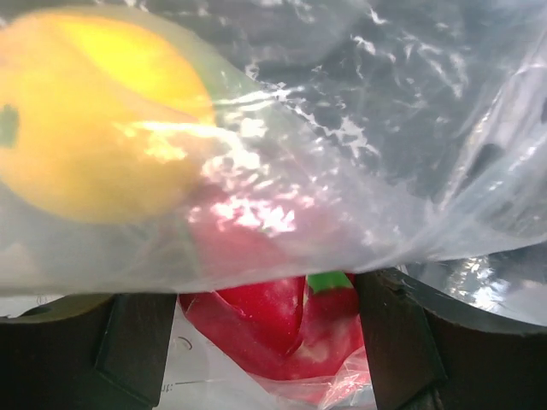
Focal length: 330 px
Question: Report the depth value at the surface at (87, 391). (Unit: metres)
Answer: about 0.072 m

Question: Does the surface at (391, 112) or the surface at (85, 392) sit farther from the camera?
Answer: the surface at (391, 112)

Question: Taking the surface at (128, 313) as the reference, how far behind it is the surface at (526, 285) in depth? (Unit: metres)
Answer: about 0.310 m

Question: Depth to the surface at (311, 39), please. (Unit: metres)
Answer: about 0.340 m

